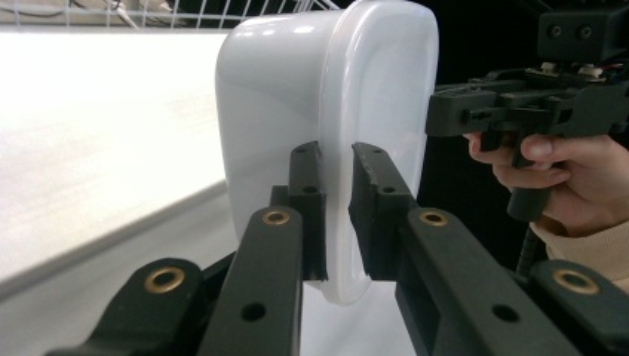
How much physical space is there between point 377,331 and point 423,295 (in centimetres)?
37.7

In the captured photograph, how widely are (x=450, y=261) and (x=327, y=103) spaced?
75mm

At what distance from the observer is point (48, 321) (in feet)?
0.841

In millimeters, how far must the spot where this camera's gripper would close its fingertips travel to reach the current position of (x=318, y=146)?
19

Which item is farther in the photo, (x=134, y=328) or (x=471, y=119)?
(x=471, y=119)

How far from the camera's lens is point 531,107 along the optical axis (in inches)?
7.27

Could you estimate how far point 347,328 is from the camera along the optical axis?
1.276ft

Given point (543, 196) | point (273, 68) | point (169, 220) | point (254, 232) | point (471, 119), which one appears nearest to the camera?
point (254, 232)

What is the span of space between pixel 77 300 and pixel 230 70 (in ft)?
0.832

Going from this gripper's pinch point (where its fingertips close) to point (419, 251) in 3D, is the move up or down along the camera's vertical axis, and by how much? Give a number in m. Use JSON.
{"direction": "down", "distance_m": 0.020}

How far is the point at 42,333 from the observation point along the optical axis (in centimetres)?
25.0

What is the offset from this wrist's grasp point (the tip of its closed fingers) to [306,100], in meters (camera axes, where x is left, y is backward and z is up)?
(0.008, -0.022, 0.027)

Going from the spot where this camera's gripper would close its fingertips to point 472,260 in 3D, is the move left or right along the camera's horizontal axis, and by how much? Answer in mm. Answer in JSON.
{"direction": "right", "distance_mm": 26}

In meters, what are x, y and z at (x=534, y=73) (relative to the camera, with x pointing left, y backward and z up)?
(-0.160, -0.231, 0.076)

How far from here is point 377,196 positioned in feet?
0.267

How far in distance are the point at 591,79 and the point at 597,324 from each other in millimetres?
219

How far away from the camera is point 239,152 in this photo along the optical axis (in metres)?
0.167

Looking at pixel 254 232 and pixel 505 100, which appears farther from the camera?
pixel 505 100

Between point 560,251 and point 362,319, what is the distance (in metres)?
0.230

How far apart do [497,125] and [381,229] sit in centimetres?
15.0

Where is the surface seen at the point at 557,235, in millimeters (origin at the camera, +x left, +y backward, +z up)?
(-219, -289, -51)

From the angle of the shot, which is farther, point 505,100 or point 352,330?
point 352,330

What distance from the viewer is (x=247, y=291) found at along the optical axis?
0.054 metres

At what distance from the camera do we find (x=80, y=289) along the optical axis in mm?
279

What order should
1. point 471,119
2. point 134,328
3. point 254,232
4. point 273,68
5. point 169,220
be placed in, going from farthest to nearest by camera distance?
point 169,220 > point 471,119 > point 273,68 > point 254,232 > point 134,328

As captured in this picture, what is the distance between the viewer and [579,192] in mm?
248

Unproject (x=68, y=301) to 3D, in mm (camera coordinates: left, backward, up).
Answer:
(208, -270, -105)
